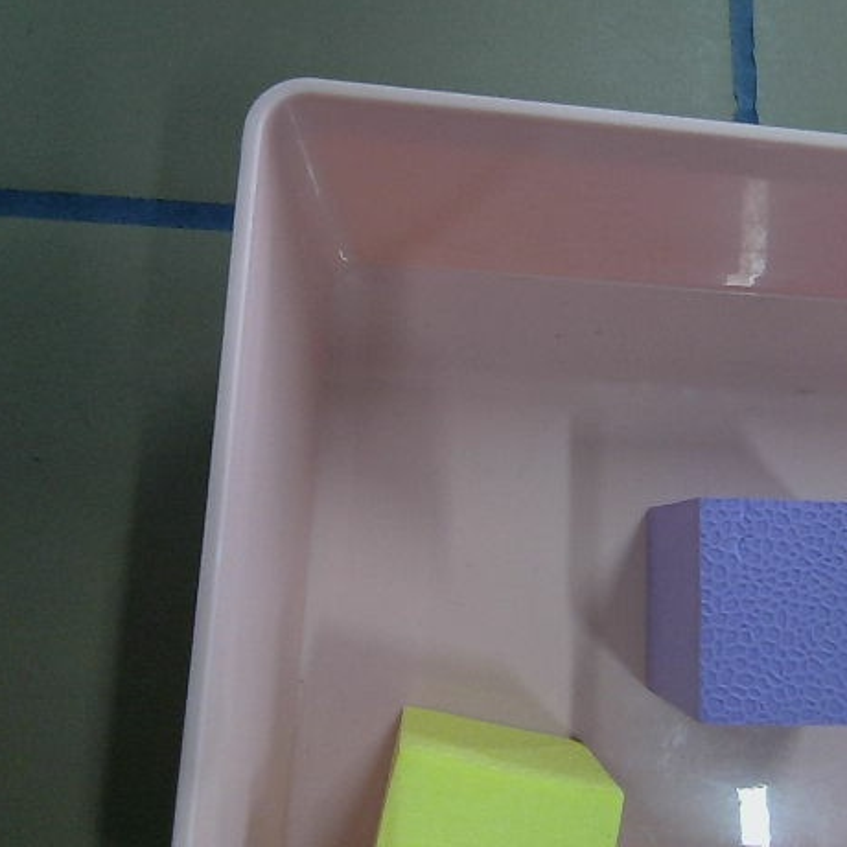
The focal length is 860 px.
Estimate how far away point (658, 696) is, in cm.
29.1
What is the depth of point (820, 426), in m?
0.315
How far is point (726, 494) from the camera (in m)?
0.306
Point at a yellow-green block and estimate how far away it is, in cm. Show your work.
Position in the image: (475, 783)
Edges: (391, 775), (619, 818)
Apparent span = sqrt((619 - 391)^2 + (818 - 775)^2) = 232 px
Actual span: about 6.1 cm
Depth = focal length * actual span / apparent span = 860 * 6.1 / 232 = 22.6 cm
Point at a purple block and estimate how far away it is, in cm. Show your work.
Position in the image: (777, 617)
Edges: (779, 501), (779, 724)
Apparent span = 724 - 501 = 223 px
Actual span: about 6.0 cm
Depth = focal length * actual span / apparent span = 860 * 6.0 / 223 = 23.1 cm
